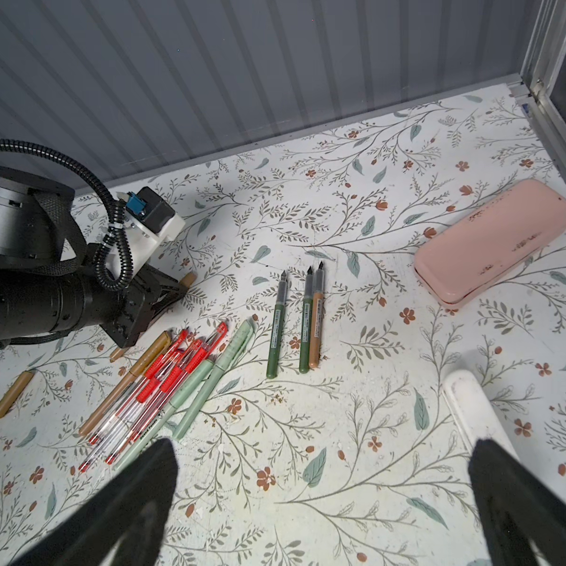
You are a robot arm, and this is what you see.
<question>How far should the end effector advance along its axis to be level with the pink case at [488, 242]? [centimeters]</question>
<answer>Roughly 24.8 cm.</answer>
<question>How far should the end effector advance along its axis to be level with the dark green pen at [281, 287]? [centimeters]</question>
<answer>Roughly 28.3 cm.</answer>
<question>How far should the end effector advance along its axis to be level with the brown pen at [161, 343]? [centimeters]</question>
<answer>Roughly 25.4 cm.</answer>
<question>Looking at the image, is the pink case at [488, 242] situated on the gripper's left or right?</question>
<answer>Confirmed: right.</answer>
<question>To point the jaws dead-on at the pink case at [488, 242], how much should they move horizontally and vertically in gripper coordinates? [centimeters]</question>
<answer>It's 16.4 cm right and 2.8 cm down.</answer>
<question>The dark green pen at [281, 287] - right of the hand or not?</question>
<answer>No.</answer>
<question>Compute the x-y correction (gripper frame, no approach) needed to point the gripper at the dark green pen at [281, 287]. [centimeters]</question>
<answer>It's 6.2 cm left and 9.8 cm down.</answer>
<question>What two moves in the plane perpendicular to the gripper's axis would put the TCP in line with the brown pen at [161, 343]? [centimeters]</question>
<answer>You'd move 21.0 cm left and 15.5 cm down.</answer>
